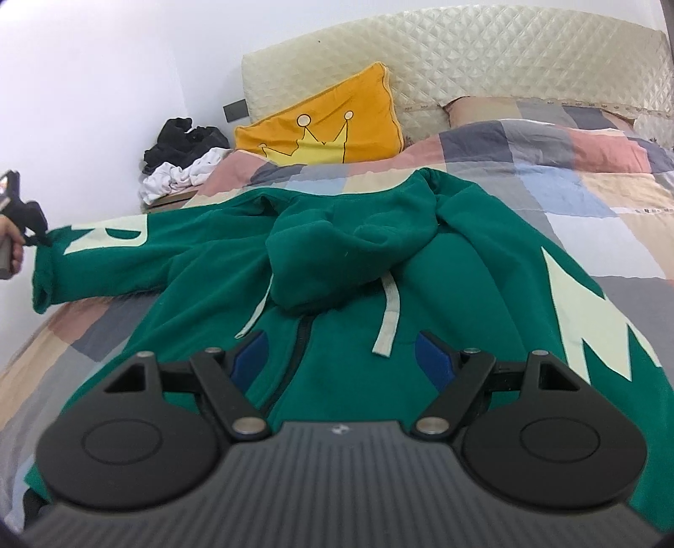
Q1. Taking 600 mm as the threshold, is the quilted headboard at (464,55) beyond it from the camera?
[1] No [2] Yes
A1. 2

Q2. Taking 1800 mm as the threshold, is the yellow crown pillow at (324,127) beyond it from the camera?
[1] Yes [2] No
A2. 2

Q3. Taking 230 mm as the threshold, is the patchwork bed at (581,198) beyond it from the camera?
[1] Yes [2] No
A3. 1

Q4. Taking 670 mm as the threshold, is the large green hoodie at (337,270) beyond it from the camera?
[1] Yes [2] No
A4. 2

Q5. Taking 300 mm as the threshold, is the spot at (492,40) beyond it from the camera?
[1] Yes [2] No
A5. 1

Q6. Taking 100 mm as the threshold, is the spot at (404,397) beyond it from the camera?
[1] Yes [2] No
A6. 1

